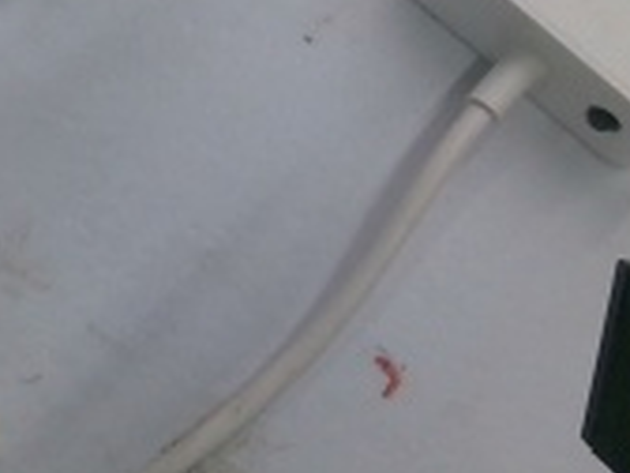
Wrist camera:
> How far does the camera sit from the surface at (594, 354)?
22.7 cm
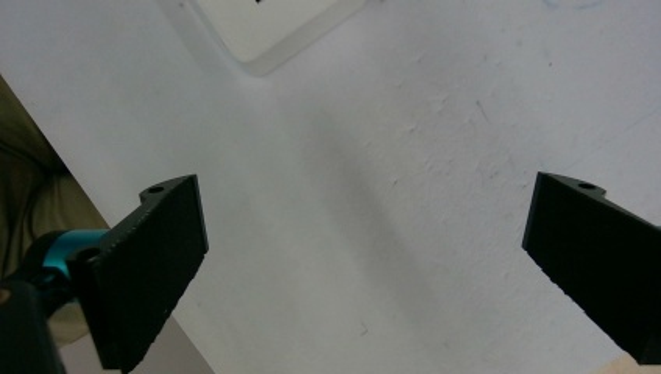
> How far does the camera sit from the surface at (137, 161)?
21.3 cm
